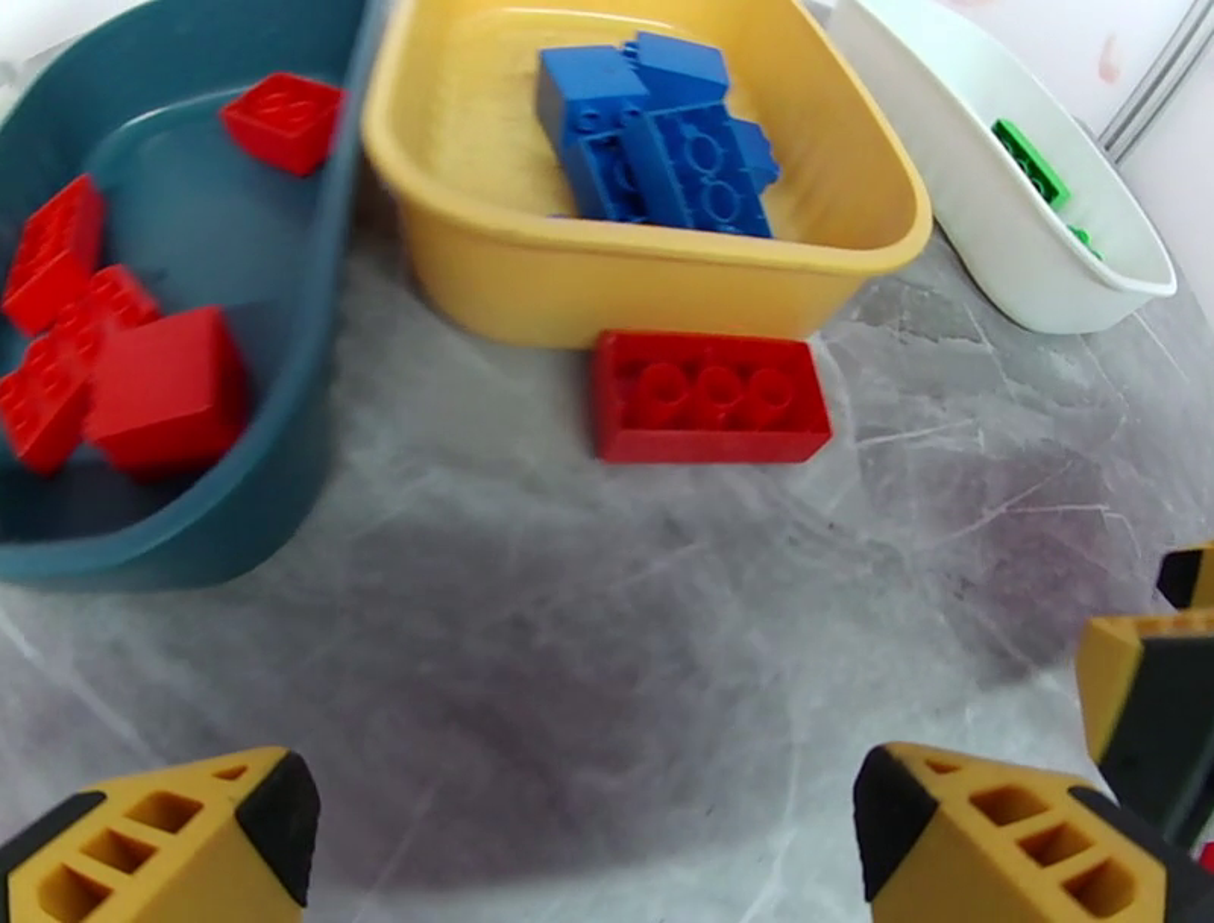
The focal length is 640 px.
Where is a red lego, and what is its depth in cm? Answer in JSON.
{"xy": [680, 398], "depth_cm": 16.9}
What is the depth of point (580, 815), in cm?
14.2
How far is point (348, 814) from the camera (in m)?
0.13
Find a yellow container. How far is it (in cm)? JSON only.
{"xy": [457, 146], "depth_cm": 21.5}
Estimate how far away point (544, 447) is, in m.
0.18
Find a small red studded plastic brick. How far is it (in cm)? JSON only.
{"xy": [170, 383], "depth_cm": 13.0}
